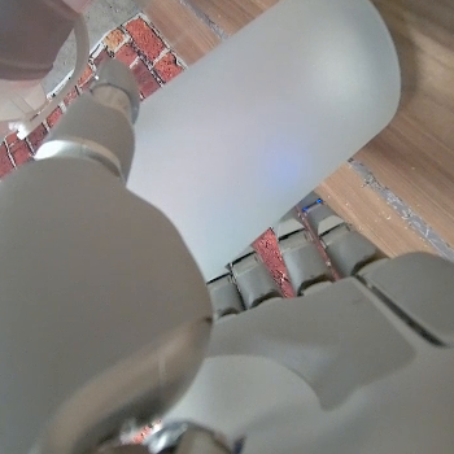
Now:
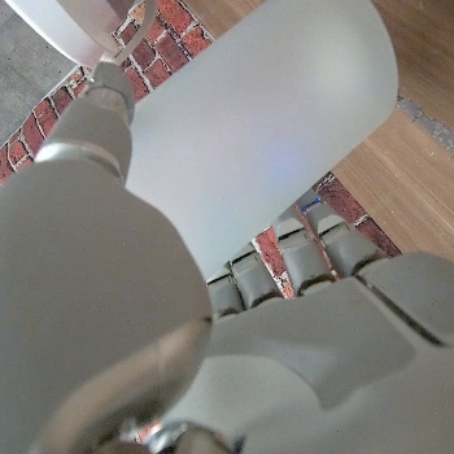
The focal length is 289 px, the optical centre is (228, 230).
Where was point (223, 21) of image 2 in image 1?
[190, 52]
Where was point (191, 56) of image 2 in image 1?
[163, 83]
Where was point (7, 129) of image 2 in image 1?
out of view
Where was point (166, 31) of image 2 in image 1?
[139, 58]
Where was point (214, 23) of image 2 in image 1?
[183, 52]
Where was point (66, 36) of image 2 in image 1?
out of view
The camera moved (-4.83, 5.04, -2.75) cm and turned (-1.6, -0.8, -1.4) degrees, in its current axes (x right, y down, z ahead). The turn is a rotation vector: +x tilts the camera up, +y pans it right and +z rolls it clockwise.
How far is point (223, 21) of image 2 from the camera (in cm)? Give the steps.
In image 1: (190, 52)
Lens distortion: small, but non-square pixels can throw off triangulation
Depth ~ 58.0 cm
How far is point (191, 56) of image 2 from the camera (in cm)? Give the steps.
In image 1: (163, 83)
Lens distortion: small, but non-square pixels can throw off triangulation
Depth ~ 75.5 cm
